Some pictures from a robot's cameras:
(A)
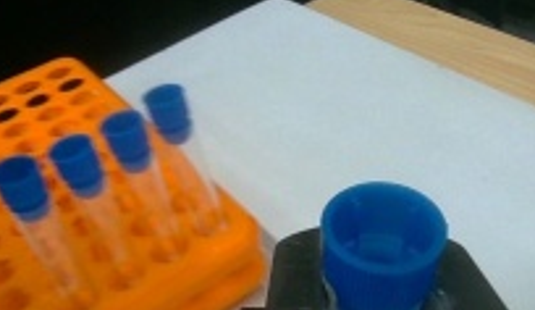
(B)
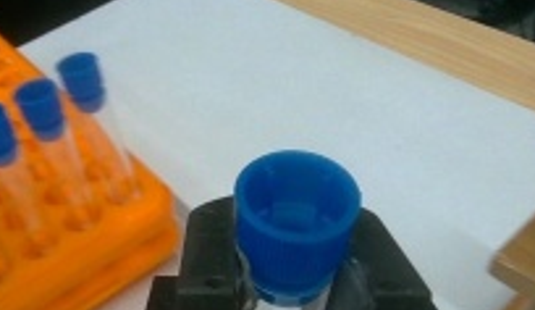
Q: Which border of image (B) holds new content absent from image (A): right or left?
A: right
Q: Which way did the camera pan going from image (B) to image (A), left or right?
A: left
